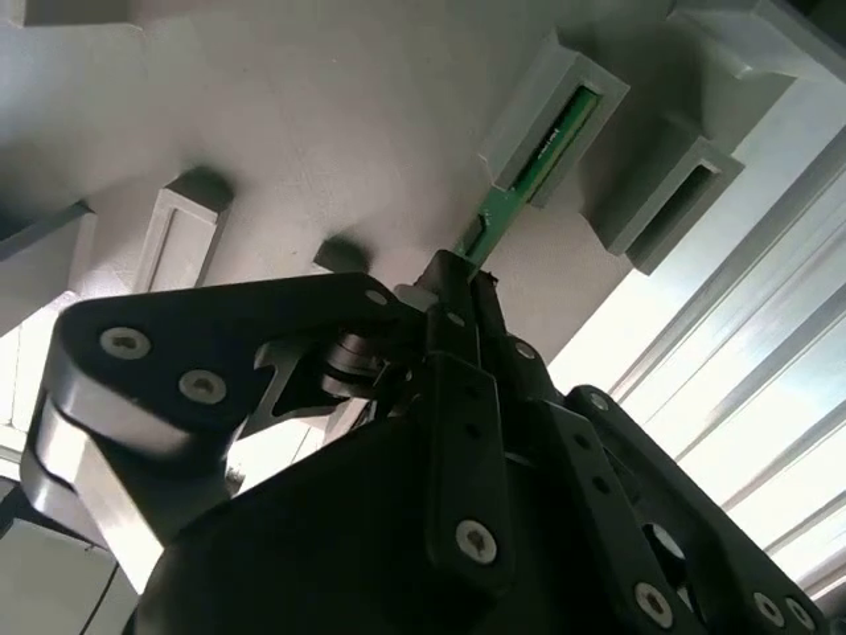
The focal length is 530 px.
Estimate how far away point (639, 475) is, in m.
0.11
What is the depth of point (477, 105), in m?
0.14
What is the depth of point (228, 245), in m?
0.17
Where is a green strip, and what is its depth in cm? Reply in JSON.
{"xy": [500, 205], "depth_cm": 14.5}
